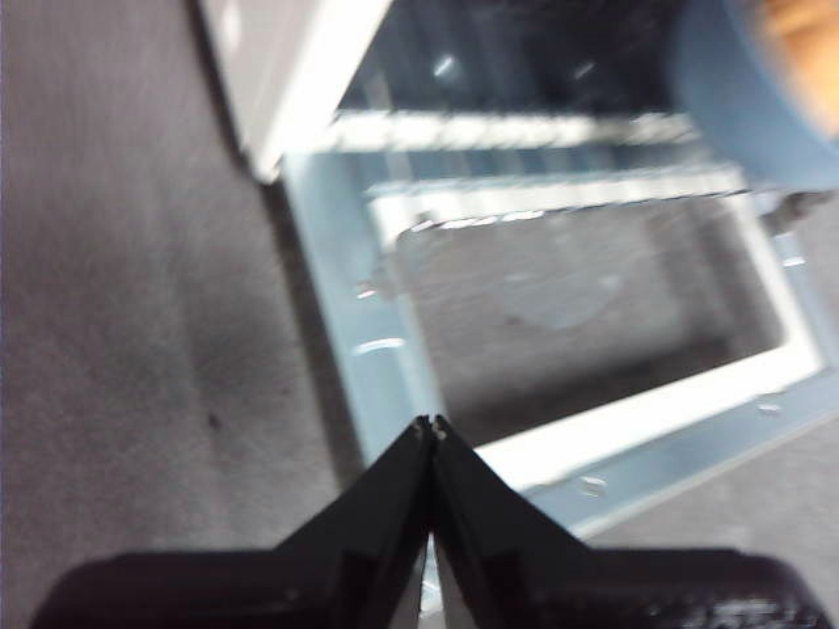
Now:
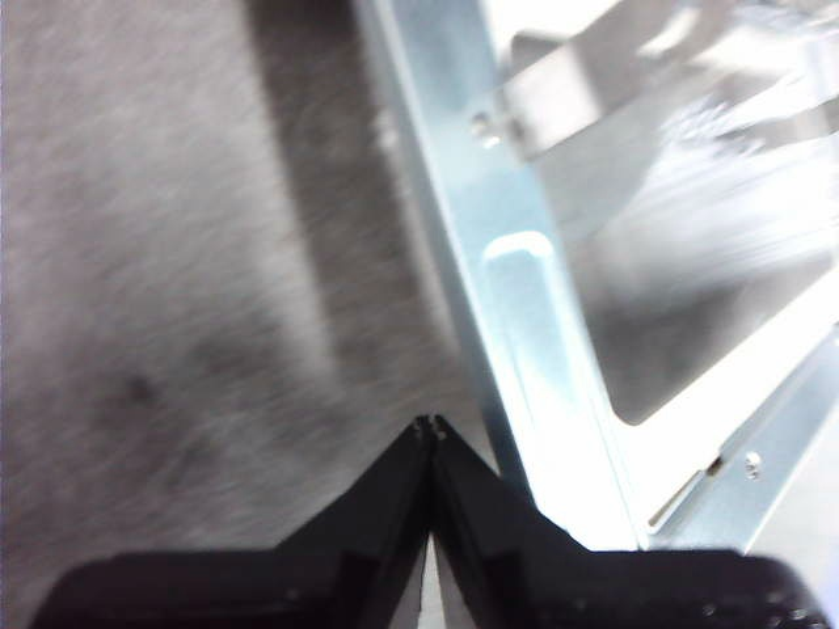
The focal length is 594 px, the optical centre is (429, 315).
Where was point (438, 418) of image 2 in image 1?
on the gripper
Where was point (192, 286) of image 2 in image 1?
[269, 361]
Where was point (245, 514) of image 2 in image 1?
[291, 490]
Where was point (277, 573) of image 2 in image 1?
on the gripper
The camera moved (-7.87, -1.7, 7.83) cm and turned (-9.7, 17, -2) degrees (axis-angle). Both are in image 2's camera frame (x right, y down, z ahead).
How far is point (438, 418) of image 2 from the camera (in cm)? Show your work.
Match in image 1: it moves with the camera, so can't triangulate
Estimated depth ~ 12.7 cm
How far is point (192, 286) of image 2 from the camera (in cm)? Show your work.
Match in image 1: (269, 361)
Lens distortion: small
With the camera's turn undone = (269, 361) rotated by (9.7, -17, 2) degrees = (56, 249)
Parallax in x = 56 - 192 = -136 px
Pixels from centre = 56 - 429 = -373 px
Depth = (focal length * move right - pixels from centre * move ahead) / parallax = (594 * (-7.87) - (-373) * 7.83) / (-136) = (-4674.78 - (-2920.59)) / (-136) = -1754.19 / (-136) = 12.9 cm
